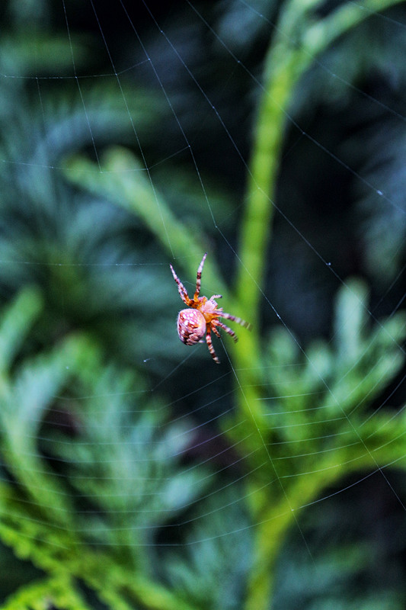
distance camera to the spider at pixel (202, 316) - 0.132 metres.
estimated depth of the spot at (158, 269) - 0.144 metres.
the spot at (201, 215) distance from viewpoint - 0.148 metres.
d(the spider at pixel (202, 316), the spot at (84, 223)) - 0.026 metres.
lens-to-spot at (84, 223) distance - 0.139 metres.
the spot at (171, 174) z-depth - 0.148 metres.
